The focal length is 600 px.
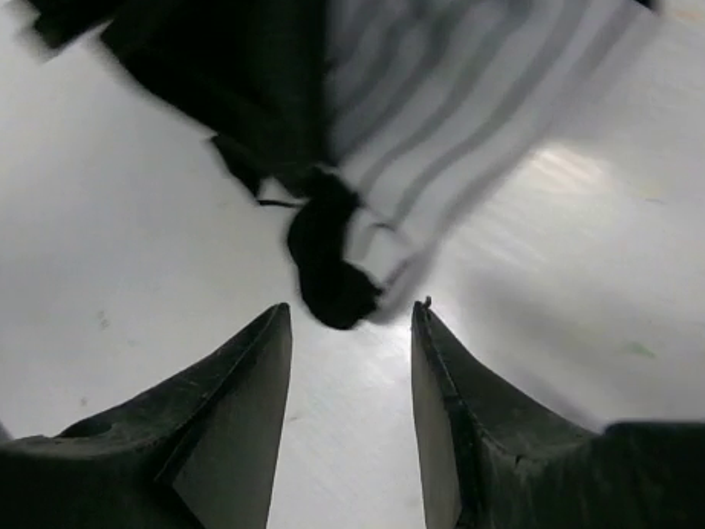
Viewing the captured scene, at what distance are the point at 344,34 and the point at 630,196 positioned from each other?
0.114m

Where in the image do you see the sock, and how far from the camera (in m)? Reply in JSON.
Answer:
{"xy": [465, 115], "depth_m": 0.212}

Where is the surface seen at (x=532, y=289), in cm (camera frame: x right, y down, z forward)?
(6.1, 0.8, 20.0)

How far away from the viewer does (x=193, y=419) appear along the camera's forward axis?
0.270 feet

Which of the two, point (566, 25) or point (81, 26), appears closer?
point (81, 26)

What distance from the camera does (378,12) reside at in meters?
0.217

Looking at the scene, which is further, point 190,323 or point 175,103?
point 190,323

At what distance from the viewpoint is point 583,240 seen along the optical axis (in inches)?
7.64

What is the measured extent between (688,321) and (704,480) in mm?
170

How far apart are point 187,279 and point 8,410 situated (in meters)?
0.131

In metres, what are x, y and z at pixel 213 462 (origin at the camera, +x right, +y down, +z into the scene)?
(-0.019, 0.027, 0.084)

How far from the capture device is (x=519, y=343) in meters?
0.202

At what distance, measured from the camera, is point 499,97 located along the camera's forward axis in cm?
20.7

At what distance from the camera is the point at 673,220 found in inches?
7.19

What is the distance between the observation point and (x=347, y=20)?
0.216 metres

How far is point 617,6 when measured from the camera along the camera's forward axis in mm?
191

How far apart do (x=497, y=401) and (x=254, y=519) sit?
5.3 centimetres

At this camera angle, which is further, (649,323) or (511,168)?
(511,168)
